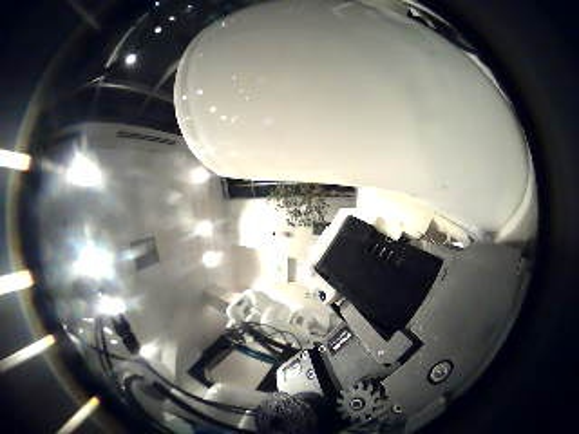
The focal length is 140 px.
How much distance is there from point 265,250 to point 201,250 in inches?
66.84

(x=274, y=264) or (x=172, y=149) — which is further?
(x=274, y=264)

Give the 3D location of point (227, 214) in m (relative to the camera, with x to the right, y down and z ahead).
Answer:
(-1.830, 0.004, 3.877)

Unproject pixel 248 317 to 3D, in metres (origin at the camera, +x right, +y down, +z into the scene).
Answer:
(-0.180, 0.463, 0.512)

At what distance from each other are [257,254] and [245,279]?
0.999 meters

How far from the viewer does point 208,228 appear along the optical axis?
3.399 metres

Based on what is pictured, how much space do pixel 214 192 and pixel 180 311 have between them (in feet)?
10.792

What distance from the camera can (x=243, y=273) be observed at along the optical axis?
385.4 centimetres

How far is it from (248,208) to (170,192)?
1.981 m

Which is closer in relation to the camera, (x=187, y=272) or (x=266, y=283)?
(x=187, y=272)

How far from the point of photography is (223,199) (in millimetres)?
3894

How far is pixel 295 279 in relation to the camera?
11.756ft

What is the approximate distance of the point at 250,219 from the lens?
3.668m

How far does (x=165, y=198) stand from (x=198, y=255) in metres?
1.639

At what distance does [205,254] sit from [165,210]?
1544 mm

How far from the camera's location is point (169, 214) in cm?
238.5

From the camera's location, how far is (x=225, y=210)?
3953 mm

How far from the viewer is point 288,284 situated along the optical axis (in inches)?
143.90

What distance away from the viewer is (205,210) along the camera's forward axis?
331.3 centimetres

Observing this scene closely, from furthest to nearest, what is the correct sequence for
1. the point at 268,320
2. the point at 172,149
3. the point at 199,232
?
the point at 199,232, the point at 172,149, the point at 268,320

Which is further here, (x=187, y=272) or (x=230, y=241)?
(x=230, y=241)

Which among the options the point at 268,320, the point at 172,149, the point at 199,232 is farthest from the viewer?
the point at 199,232

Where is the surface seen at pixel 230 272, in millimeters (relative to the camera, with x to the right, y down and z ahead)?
(-1839, 1834, 3964)
